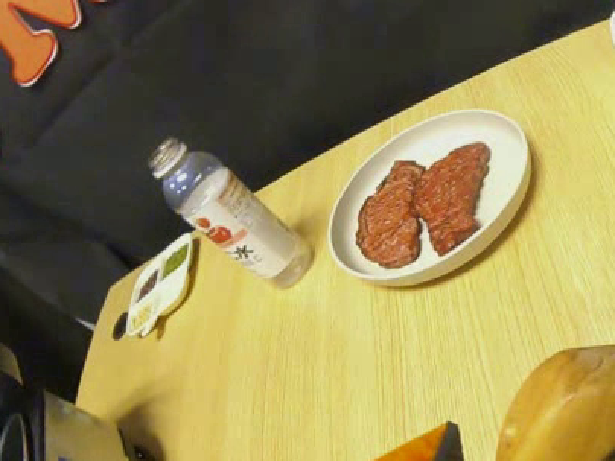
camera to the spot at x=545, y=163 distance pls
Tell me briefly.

The camera sees the spot at x=545, y=163 at a depth of 35.6cm.

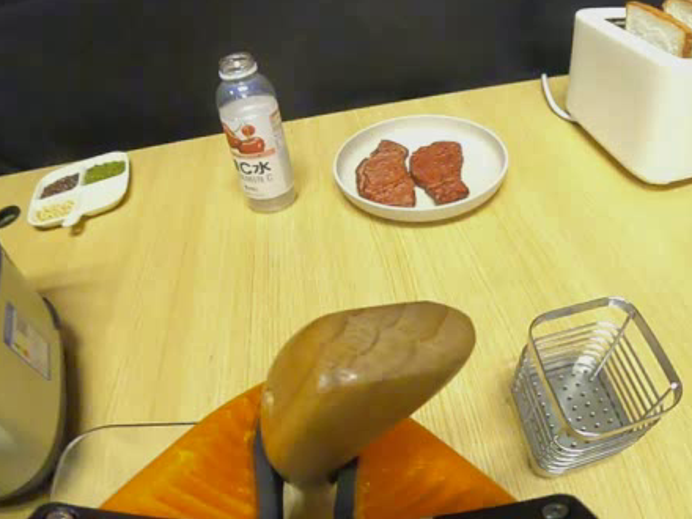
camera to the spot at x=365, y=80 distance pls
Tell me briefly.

The camera sees the spot at x=365, y=80 at a depth of 71.6cm.

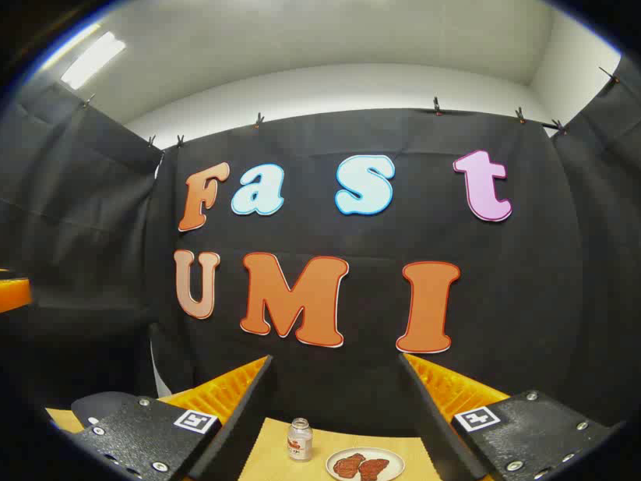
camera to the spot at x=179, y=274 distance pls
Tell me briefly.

The camera sees the spot at x=179, y=274 at a depth of 87.5cm.

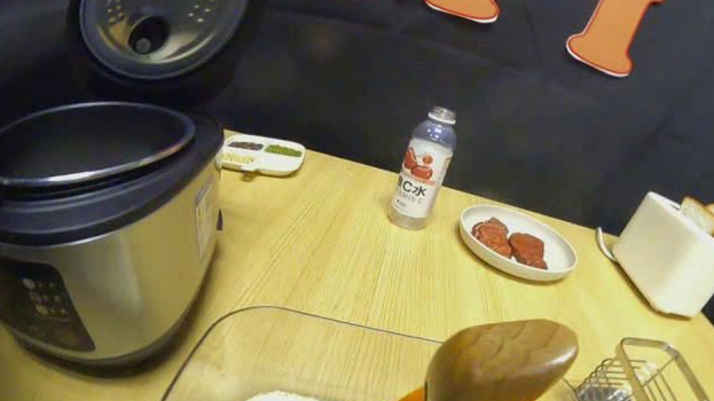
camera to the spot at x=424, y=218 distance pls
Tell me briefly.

The camera sees the spot at x=424, y=218 at a depth of 52.3cm.

